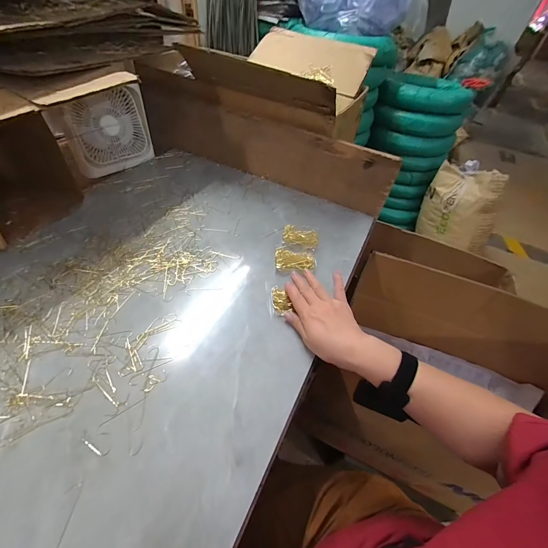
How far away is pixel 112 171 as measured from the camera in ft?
2.39

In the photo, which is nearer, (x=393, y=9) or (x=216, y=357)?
(x=216, y=357)

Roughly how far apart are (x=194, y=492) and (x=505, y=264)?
2.82 metres

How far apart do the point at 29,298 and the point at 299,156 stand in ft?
1.94

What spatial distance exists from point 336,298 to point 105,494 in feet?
1.18

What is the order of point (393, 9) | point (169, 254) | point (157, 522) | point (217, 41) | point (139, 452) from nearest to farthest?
point (157, 522) < point (139, 452) < point (169, 254) < point (393, 9) < point (217, 41)

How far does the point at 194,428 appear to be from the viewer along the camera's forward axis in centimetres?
33.1

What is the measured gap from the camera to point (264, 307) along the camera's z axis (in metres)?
0.46

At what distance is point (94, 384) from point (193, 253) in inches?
10.36

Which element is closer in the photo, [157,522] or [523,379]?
[157,522]

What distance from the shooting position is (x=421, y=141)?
4.449 ft

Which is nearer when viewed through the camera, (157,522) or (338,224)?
(157,522)

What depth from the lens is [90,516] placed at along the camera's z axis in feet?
0.89

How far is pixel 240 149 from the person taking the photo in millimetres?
742

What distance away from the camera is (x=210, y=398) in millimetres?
355

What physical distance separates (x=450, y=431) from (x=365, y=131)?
152.5cm

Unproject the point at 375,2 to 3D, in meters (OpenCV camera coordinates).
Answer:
(0.392, -1.047, 1.074)

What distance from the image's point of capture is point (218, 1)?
1273mm

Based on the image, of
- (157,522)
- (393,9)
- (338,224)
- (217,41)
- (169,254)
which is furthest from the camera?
(217,41)

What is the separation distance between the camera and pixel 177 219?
1.951 feet

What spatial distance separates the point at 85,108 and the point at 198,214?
35.9cm

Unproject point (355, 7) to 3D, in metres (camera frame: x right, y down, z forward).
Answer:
(0.316, -1.031, 1.074)

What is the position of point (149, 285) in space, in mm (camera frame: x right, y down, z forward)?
(-208, 20, 467)
